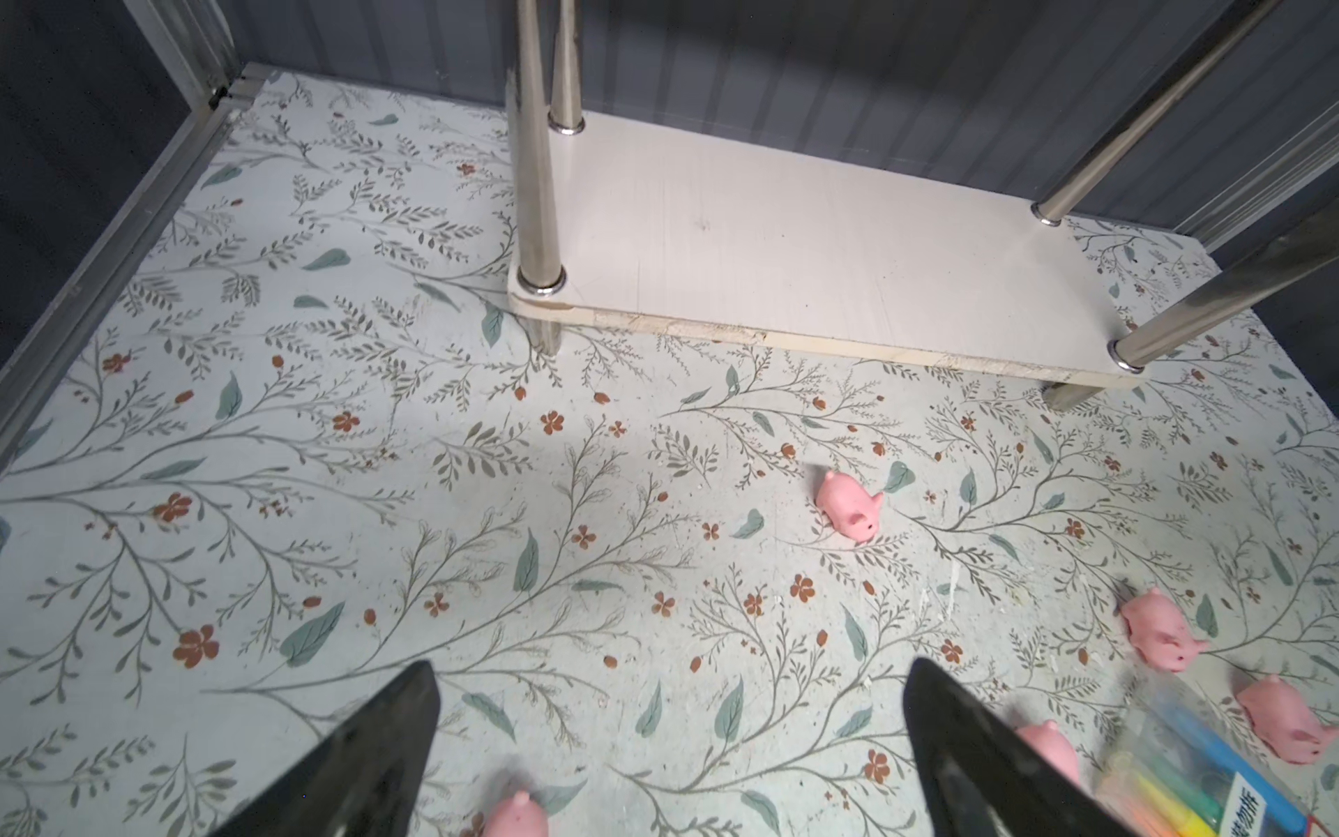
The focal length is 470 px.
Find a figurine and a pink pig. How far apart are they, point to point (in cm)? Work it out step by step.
Figurine: pixel (844, 501), depth ≈ 31.6 cm
Pink pig: pixel (1160, 632), depth ≈ 31.7 cm
Difference across the image ≈ 23.0 cm
Depth difference = 31.7 − 31.6 = 0.1 cm
Distance = √(difference across the image² + depth difference²) = √(23.0² + 0.1²) = 23.0 cm
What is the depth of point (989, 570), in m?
0.339
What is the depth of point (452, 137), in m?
0.440
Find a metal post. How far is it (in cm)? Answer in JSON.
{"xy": [1048, 210], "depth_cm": 44.7}
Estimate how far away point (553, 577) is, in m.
0.281
